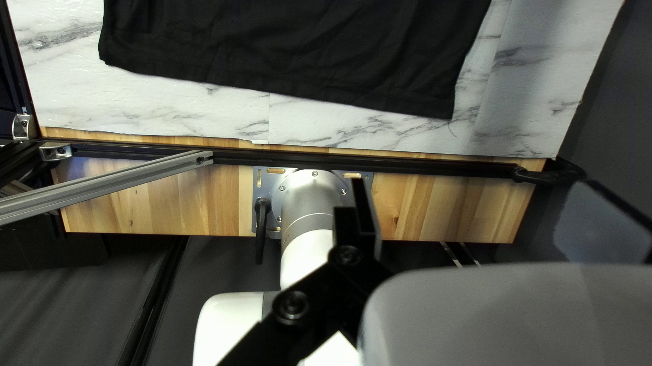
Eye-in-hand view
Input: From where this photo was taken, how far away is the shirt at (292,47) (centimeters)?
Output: 46.4 cm
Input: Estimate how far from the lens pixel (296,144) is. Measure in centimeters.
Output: 52.8 cm
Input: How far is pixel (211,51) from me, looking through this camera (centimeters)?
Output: 45.7 cm
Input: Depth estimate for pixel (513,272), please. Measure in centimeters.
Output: 7.9 cm
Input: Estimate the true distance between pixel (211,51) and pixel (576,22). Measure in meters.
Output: 0.488 m
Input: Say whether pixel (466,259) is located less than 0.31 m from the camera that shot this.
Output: nope
